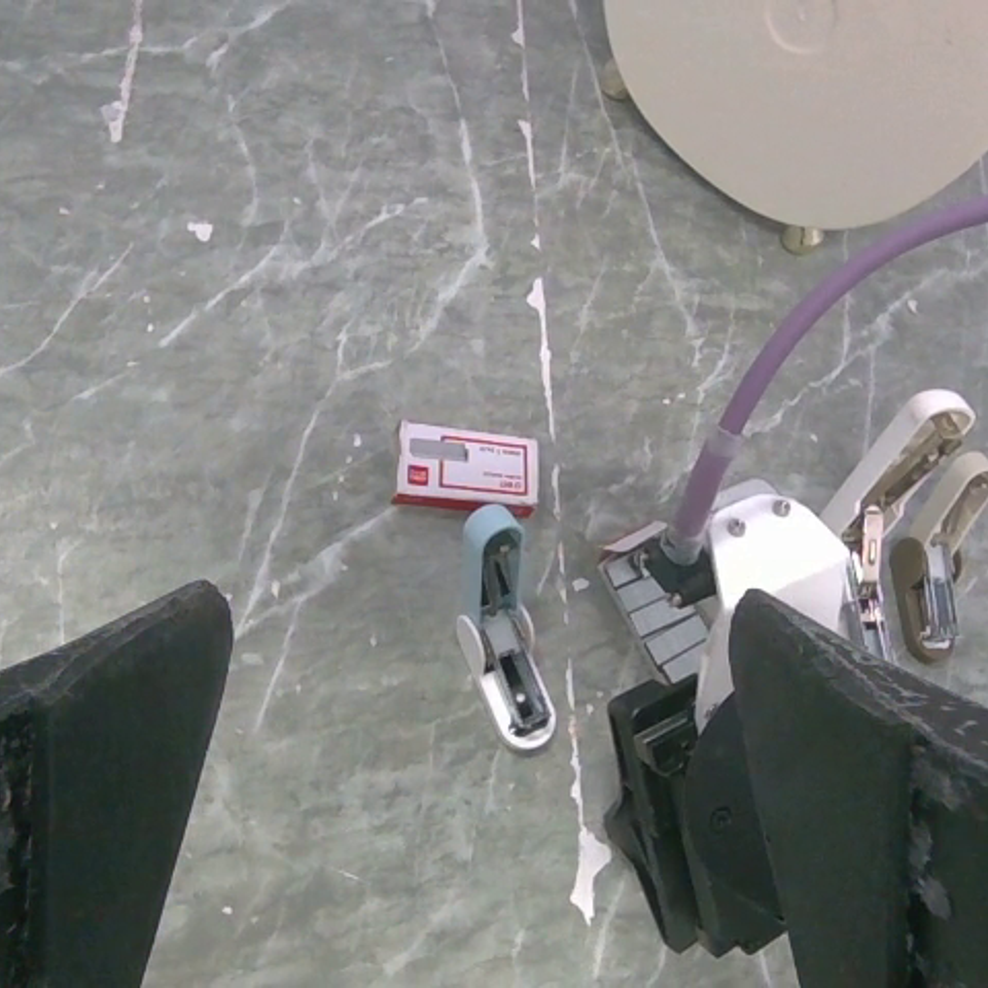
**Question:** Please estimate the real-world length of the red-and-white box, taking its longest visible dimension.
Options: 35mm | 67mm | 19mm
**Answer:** 67mm

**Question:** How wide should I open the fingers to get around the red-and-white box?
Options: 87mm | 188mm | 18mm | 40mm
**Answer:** 40mm

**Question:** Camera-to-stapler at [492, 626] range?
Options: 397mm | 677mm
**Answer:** 397mm

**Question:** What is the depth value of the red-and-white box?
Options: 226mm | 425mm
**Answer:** 425mm

